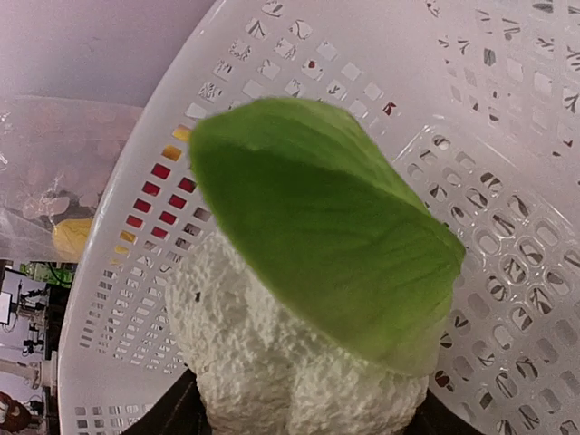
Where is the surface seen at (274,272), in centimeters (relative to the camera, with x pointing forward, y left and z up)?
(7.2, 0.4, -1.3)

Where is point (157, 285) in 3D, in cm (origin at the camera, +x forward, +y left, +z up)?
(16.9, 8.0, -4.2)

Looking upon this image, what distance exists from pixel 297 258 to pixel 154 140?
8.7 centimetres

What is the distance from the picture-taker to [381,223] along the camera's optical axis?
0.279 feet

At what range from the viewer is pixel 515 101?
4.31 inches

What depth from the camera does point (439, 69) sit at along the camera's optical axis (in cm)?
14.3

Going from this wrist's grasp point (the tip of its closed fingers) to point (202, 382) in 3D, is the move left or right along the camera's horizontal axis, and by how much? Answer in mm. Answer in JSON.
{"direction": "left", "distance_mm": 22}

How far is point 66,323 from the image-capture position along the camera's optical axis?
166 mm

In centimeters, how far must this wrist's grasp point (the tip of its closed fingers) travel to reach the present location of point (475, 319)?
7.2

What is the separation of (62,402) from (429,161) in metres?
0.30

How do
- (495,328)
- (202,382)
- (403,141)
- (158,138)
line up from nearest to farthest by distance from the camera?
1. (202,382)
2. (495,328)
3. (158,138)
4. (403,141)

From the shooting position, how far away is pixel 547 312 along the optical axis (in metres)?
0.08

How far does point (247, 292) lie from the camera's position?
72mm

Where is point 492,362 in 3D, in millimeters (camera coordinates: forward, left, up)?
(91, -76, -56)

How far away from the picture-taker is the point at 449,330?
0.11 m

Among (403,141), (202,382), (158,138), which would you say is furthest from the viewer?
(403,141)

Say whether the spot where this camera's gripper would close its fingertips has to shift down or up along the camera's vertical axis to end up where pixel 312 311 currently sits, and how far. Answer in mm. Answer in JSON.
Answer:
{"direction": "up", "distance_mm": 31}

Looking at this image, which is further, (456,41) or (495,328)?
(456,41)

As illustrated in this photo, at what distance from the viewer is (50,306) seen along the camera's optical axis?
8.633ft

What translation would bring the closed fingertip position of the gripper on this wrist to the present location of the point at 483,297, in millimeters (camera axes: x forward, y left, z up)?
(9, -74, 20)

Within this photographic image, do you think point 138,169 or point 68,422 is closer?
point 138,169

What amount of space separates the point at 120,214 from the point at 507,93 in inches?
7.65

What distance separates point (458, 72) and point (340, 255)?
0.13 metres

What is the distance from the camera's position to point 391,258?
0.265ft

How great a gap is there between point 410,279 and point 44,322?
3.89 metres

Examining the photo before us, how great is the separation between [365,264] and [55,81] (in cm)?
84.6

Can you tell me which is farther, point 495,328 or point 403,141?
point 403,141
